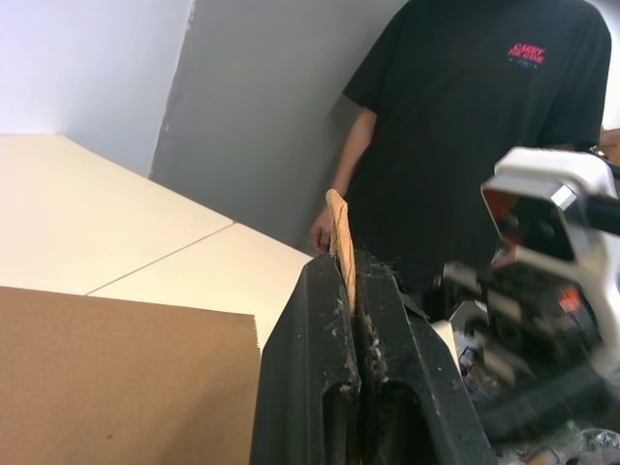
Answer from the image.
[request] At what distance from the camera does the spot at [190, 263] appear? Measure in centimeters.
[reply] Maybe 47.6 cm.
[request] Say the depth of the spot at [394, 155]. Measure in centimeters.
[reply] It's roughly 83.6 cm from the lens.
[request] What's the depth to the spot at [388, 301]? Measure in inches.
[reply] Around 2.7 in.
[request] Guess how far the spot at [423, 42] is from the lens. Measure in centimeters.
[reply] It's 82.2 cm away.
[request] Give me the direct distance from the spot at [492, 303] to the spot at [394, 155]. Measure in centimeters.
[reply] Close to 69.8 cm.
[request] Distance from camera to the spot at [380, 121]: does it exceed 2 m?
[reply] No.
